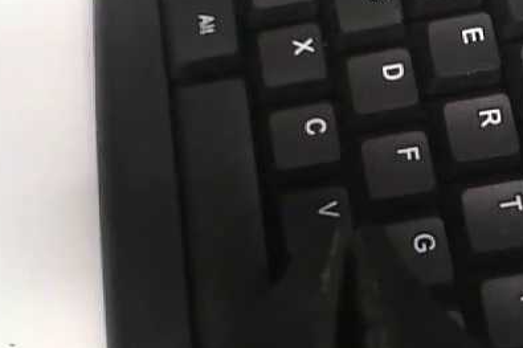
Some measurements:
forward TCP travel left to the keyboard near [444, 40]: 1.7 inches
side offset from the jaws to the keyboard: 0.9 inches to the right
